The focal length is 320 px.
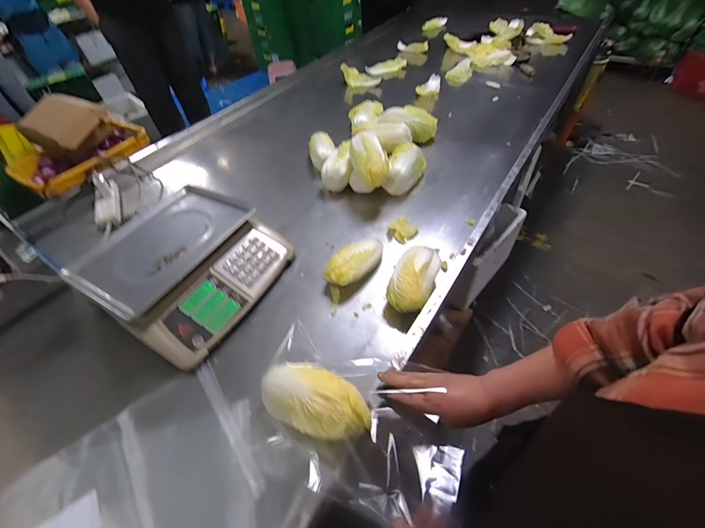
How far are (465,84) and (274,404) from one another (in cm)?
141.5

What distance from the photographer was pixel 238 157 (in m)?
1.421

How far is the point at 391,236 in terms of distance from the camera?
2.605ft

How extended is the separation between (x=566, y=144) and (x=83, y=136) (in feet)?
9.815

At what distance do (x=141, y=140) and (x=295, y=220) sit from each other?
1.457 m

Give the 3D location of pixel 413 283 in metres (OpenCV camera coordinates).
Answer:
(0.113, 0.035, 0.587)

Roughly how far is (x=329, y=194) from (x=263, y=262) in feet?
0.997

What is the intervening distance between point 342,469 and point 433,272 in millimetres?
377

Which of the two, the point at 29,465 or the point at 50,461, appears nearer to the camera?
the point at 50,461

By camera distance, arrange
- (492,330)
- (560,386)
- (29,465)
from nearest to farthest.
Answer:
(560,386)
(29,465)
(492,330)

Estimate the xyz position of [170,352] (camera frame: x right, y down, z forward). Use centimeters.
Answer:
(-32.8, 15.9, 57.4)

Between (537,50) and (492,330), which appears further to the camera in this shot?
(537,50)

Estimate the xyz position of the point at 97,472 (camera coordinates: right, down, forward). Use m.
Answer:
(-0.394, 0.322, 0.494)

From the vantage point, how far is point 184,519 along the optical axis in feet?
1.509

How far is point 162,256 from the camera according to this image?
0.664 metres

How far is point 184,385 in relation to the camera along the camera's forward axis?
57.4 cm

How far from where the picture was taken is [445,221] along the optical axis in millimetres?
809

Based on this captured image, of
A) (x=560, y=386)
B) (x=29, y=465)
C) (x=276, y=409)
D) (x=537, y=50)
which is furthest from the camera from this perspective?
(x=537, y=50)

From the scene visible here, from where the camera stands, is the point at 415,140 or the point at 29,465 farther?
the point at 415,140

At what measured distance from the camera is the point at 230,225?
28.30 inches

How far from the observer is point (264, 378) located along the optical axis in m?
0.500

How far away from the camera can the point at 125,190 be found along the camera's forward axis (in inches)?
40.59

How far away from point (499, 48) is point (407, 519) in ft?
5.852
